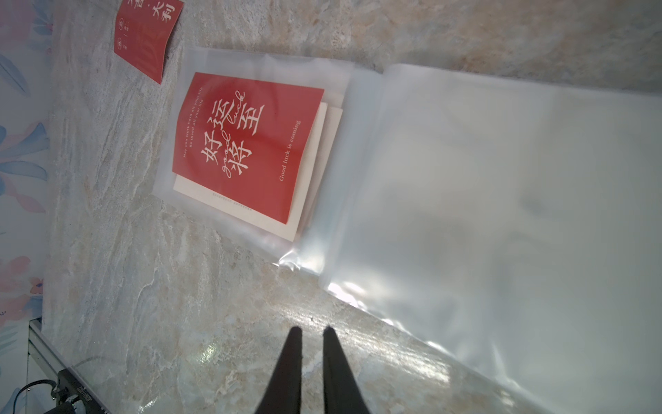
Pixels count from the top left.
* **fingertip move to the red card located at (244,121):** 2.4in to the left, 2.4in up, 5.3in forward.
